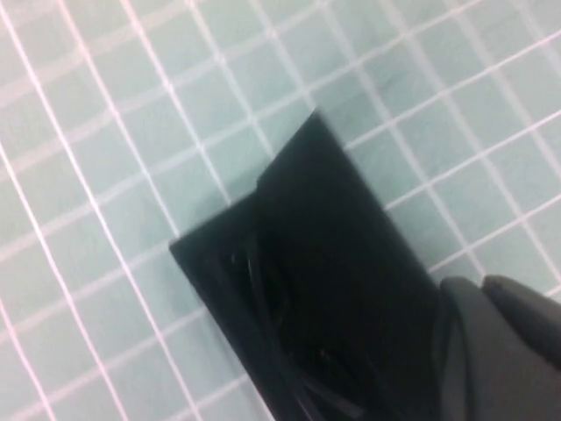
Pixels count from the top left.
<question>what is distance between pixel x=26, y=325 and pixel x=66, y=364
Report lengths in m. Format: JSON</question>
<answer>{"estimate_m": 0.035}</answer>
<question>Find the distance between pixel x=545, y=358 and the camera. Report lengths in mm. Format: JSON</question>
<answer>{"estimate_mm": 63}</answer>
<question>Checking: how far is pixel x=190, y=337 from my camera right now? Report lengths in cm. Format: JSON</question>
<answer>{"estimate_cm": 32.8}</answer>
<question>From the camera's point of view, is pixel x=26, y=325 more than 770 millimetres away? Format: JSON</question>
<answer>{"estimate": false}</answer>
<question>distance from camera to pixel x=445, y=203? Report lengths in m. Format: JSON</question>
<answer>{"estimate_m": 0.339}</answer>
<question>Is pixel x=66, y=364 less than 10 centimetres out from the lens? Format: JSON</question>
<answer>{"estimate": false}</answer>
